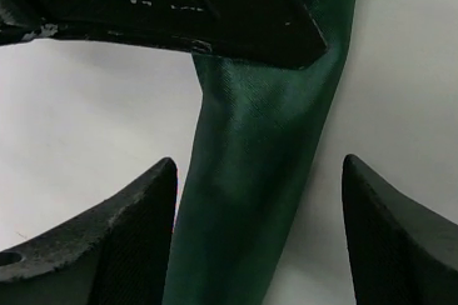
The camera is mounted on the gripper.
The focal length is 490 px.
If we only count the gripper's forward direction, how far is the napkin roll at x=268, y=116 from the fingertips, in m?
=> Something like 0.016 metres.
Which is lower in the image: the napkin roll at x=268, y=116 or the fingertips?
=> The fingertips are lower in the image.
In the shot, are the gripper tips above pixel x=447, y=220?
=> Yes.
